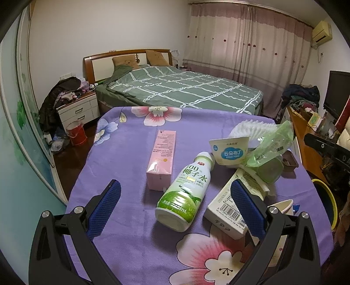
Operator: From where this photo was taken, how far away is the white pudding cup at column 229, row 151?
(A) 11.9 centimetres
(B) 23.3 centimetres
Robot: B
Operator: Let me know whether the crumpled green plastic bag at column 271, row 149 is farther from the camera than 29 centimetres.
(A) No
(B) Yes
Robot: A
Operator: If you stretched a string from the crumpled green plastic bag at column 271, row 149 straight to the white pudding cup at column 229, row 151, how long would it be?
(A) 4.1 centimetres
(B) 8.0 centimetres
(C) 2.1 centimetres
Robot: B
